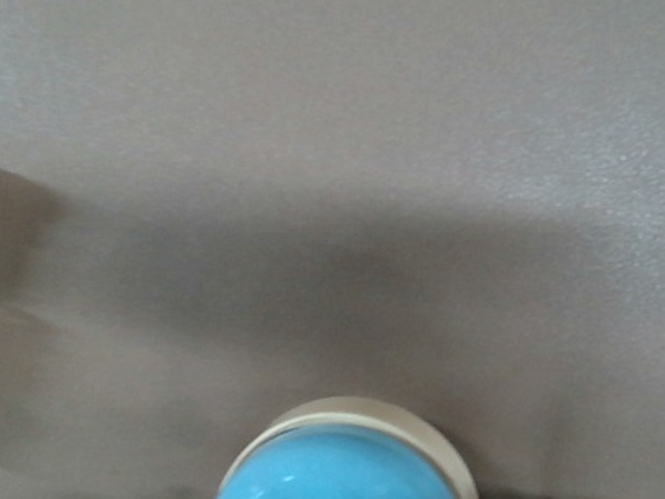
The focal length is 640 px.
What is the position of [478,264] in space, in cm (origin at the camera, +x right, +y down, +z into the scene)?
(3.3, 0.3, 14.4)

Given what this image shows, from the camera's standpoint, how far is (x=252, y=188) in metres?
0.157

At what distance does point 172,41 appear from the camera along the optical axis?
16.0 cm

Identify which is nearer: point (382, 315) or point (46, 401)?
point (382, 315)

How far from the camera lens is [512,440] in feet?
0.469

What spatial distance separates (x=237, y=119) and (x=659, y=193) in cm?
9.8

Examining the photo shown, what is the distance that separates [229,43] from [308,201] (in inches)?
1.65

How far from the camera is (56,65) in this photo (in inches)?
6.61

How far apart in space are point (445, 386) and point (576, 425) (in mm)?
31

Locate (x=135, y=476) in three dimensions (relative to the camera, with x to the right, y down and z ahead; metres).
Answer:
(-0.051, 0.059, 0.167)

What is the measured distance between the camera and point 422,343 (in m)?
0.148

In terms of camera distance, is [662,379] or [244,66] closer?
[662,379]

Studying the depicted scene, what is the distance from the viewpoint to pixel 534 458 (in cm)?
14.2

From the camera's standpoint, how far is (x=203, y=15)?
0.519ft

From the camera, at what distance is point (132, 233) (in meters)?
0.165

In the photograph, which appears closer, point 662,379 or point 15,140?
point 662,379

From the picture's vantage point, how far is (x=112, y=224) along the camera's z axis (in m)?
0.166

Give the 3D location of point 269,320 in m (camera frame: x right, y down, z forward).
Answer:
(-0.015, 0.017, 0.157)

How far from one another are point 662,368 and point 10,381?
0.537 feet

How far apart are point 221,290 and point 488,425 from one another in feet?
0.237

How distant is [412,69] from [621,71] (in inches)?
1.80
